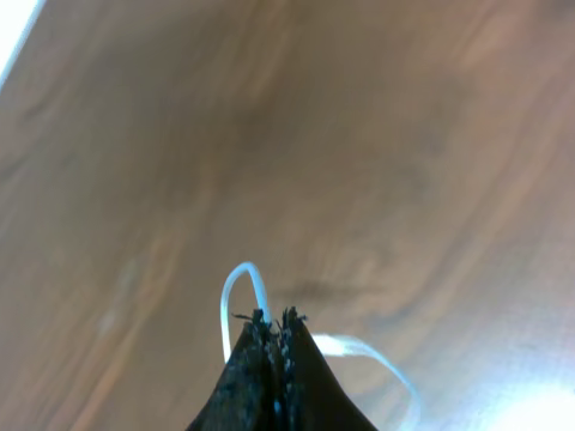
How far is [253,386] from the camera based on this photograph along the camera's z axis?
0.225ft

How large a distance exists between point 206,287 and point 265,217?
0.296 ft

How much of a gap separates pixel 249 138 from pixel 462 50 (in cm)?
20.9

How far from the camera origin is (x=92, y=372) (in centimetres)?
39.3

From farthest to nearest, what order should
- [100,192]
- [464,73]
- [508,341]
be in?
[100,192] > [464,73] > [508,341]

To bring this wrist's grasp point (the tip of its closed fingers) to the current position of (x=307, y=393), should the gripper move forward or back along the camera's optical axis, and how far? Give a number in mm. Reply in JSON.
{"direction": "back", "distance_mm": 31}

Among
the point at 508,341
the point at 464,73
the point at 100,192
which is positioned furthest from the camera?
the point at 100,192

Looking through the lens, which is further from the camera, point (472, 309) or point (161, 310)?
point (161, 310)

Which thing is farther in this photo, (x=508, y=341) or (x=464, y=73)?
(x=464, y=73)

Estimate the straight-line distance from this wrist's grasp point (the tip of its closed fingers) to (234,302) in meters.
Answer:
0.282

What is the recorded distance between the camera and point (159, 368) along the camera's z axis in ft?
1.237

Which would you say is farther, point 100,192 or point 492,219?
point 100,192

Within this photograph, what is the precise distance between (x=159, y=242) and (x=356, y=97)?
24.3cm

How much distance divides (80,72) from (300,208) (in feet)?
1.067

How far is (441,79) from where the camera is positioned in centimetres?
35.4

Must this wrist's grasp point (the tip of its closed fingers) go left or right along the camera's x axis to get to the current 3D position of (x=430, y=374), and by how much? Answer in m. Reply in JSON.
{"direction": "right", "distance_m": 0.122}

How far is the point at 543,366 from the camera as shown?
1.002 feet

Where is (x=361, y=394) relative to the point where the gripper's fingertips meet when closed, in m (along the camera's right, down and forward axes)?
(0.068, 0.117, 0.237)

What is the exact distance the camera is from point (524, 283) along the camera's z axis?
31.7cm

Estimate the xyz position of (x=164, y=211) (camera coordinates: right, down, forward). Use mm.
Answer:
(-129, -4, 401)

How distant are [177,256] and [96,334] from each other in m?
0.124

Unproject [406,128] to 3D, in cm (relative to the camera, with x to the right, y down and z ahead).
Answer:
(10.6, -7.8, 35.5)

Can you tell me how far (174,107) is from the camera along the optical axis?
0.416 metres

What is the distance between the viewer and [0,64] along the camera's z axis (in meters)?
0.468

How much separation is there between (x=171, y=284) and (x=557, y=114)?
37.5 cm

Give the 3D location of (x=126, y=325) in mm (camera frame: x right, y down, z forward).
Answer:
(-167, 113, 392)

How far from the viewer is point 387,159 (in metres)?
0.355
